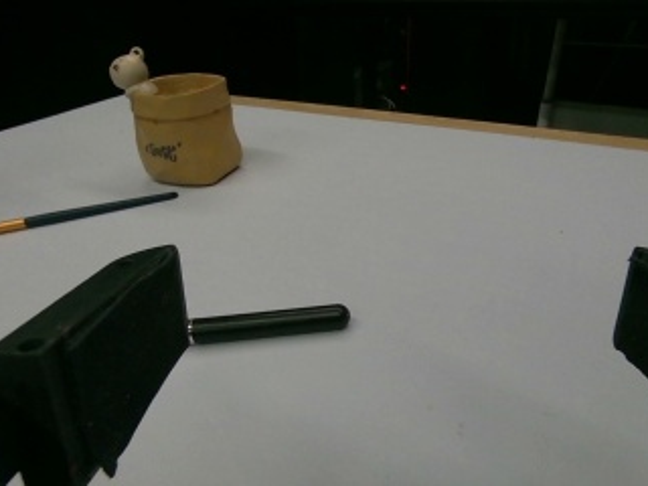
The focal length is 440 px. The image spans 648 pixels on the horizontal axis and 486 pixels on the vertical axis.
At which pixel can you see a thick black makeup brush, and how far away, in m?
(268, 325), 0.209 m

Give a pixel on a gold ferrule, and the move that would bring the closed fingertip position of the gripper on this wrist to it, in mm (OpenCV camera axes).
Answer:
[5,227], offset (-249, -18, 227)

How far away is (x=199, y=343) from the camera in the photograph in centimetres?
21.2

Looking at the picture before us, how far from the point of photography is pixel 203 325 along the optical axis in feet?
0.69

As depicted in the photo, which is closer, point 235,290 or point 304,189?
point 235,290

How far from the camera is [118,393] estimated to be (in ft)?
0.23

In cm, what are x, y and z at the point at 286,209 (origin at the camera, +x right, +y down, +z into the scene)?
(-2.7, -2.5, 32.8)

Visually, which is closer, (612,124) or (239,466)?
(239,466)

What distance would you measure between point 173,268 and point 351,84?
1.70 m

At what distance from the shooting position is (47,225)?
0.34m

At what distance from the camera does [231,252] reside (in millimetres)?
285

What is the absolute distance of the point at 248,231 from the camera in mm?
307

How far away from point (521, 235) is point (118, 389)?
0.25 meters

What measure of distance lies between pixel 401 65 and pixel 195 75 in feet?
5.93

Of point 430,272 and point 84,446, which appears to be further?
point 430,272

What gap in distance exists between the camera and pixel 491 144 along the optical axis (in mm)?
396

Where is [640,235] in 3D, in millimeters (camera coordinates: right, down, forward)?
(193, -4, 251)

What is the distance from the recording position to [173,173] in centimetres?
37.1

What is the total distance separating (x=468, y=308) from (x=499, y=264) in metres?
0.04
